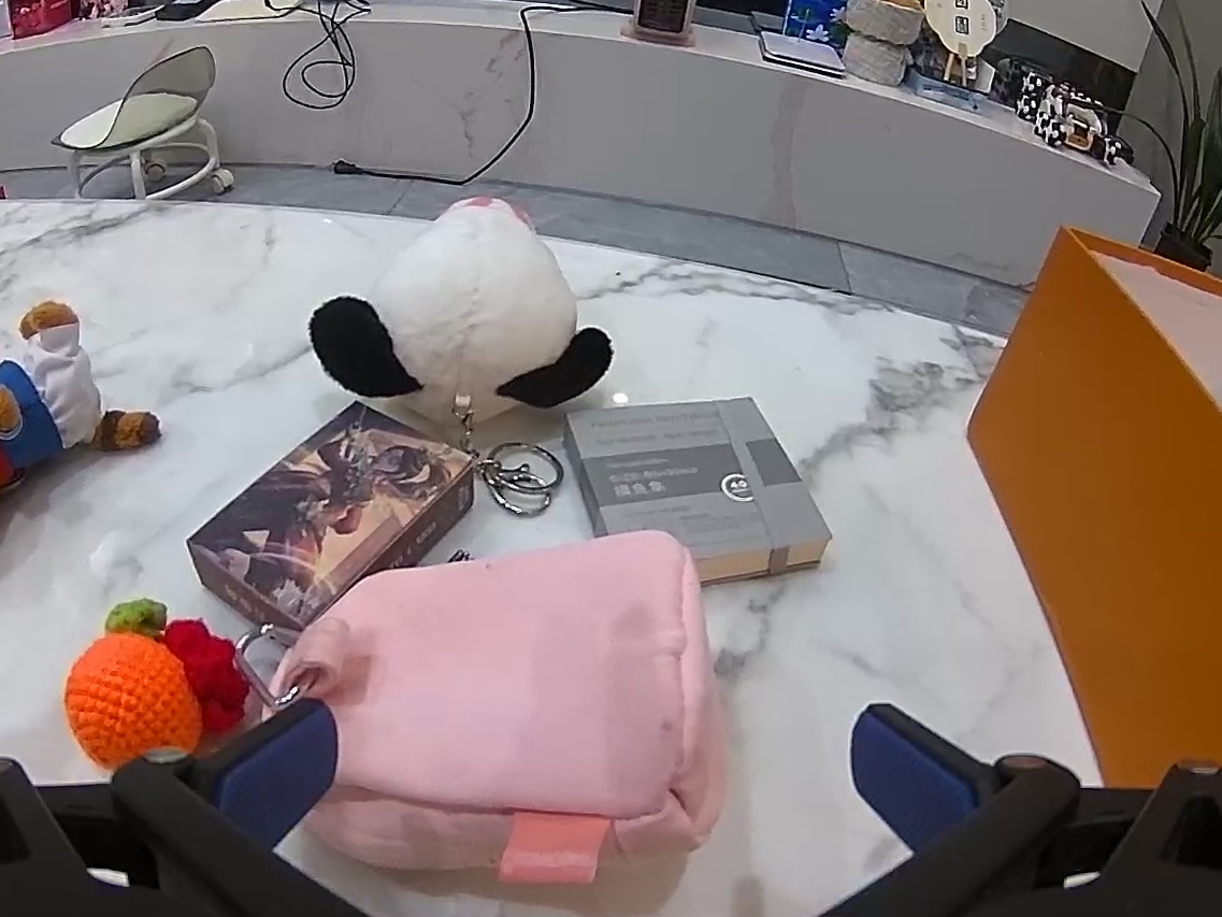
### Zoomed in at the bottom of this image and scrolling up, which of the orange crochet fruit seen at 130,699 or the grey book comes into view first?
The orange crochet fruit

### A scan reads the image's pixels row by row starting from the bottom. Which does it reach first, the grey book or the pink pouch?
The pink pouch

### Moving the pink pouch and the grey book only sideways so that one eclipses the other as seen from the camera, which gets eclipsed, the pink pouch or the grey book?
The grey book

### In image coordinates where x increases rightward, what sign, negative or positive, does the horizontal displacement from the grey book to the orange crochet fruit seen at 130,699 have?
Negative

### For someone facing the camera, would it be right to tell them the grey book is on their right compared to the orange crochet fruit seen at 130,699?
No

